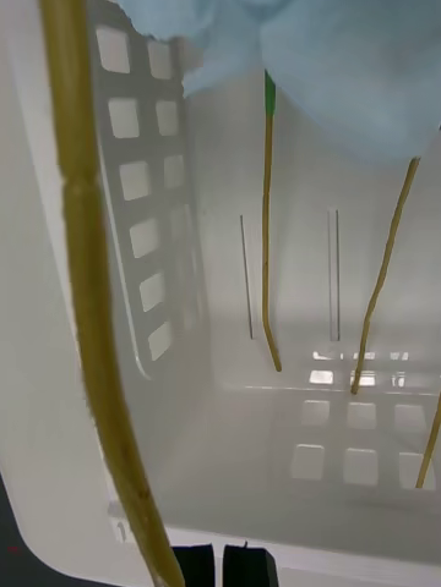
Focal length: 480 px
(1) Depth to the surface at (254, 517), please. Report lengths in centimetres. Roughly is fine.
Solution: Roughly 20 centimetres from the viewpoint.
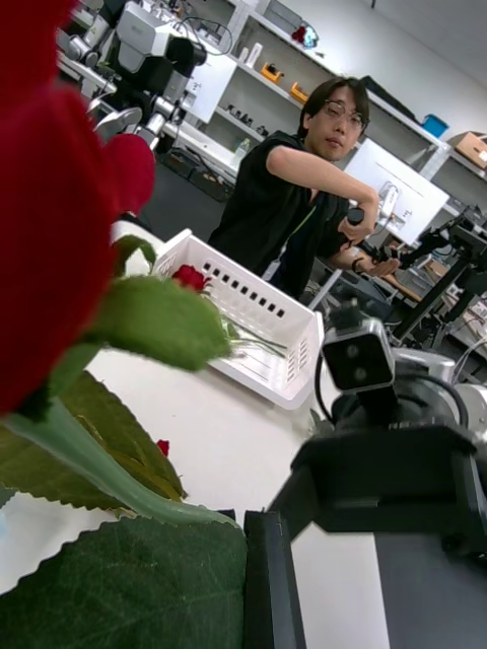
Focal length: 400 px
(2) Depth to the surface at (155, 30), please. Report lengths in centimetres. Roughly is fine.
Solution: Roughly 172 centimetres from the viewpoint.
